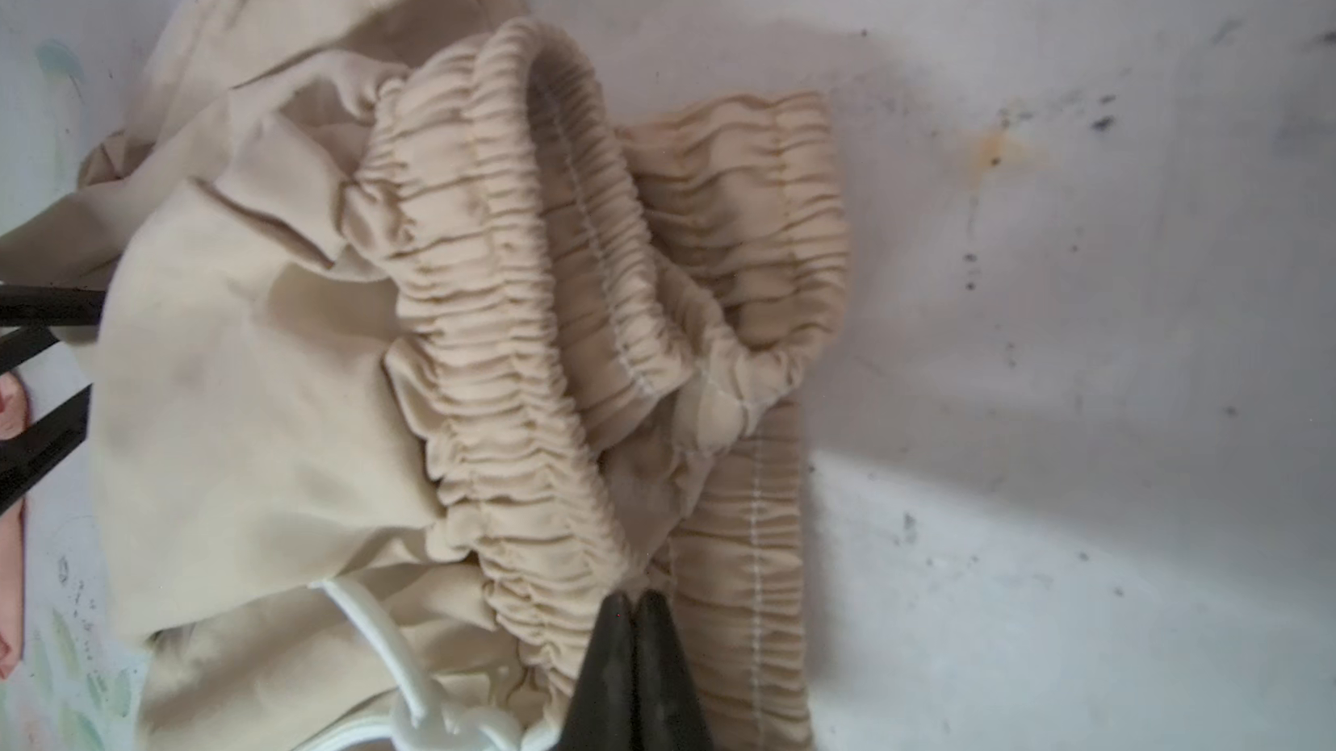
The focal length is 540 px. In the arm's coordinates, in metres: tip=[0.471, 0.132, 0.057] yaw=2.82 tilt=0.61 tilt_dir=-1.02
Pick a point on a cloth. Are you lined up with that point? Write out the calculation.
Cloth: at (472, 320)
Where the gripper would land if lowered straight down: (708, 522)
Offset right in the picture ~ -0.022 m
Offset up in the picture ~ 0.050 m
Picture right, in the arm's axes = (cos(yaw), sin(yaw)) = (cos(2.82), sin(2.82)) = (-0.949, 0.316)
Picture up, in the arm's axes = (-sin(yaw), cos(yaw)) = (-0.316, -0.949)
Move = offset right * picture right + offset up * picture up = -0.022 * (-0.949, 0.316) + 0.050 * (-0.316, -0.949) = (0.005, -0.054) m
Goal = tip + move = (0.471, 0.132) + (0.005, -0.054) = (0.476, 0.078) m
Distance to move = sqrt(0.005**2 + (-0.054)**2) = 0.054 m
Lined up (within 0.02 m)? 0.054 >= 0.02, so no
